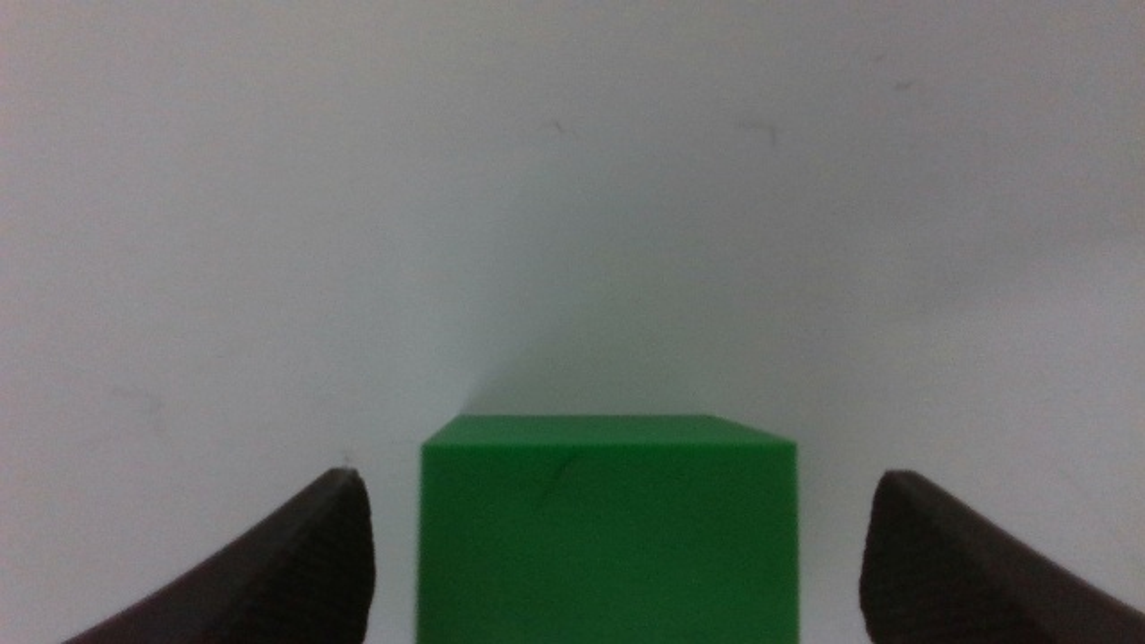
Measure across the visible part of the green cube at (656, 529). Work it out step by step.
Real size ~ 5.4 cm
Edge pixels: (419, 529), (797, 529)
Size in the image = 797 - 419 = 378 px
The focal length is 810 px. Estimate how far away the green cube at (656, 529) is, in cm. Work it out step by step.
Depth = focal length * real size / size in the image = 810 * 5.4 / 378 = 11.6 cm
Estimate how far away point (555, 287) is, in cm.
15.4
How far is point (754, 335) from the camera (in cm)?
15.7
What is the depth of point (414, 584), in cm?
14.7
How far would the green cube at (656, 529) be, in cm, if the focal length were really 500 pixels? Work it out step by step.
Depth = focal length * real size / size in the image = 500 * 5.4 / 378 = 7.1 cm
